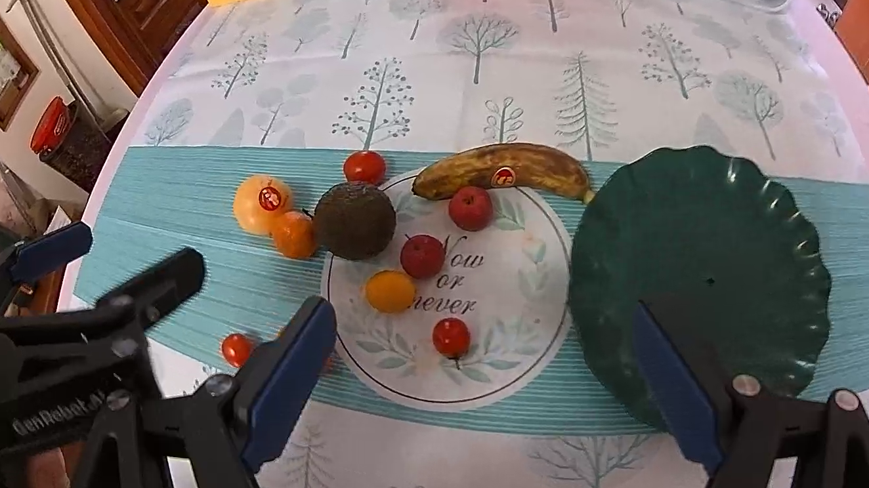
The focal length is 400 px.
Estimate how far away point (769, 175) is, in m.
0.331
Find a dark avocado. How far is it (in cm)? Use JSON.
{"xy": [356, 221], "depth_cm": 27.4}
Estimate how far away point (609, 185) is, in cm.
30.9
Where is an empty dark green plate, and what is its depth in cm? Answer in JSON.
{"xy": [703, 277], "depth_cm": 28.1}
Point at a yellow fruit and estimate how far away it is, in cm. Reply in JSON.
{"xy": [390, 290], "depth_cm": 27.9}
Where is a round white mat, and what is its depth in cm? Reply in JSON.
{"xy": [520, 362], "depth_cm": 27.1}
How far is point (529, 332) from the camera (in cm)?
28.2
